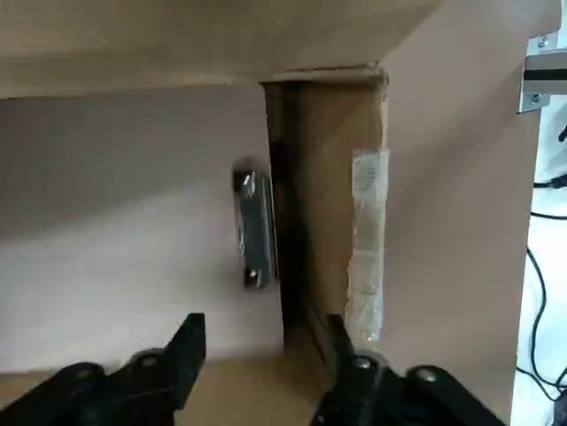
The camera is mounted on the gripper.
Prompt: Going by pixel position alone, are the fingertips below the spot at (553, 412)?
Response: No.

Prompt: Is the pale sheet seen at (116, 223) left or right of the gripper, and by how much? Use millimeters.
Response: That's 116 mm left.

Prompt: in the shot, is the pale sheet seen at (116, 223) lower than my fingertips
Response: No.

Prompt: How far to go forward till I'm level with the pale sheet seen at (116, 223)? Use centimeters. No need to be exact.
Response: That'd be 10 cm.

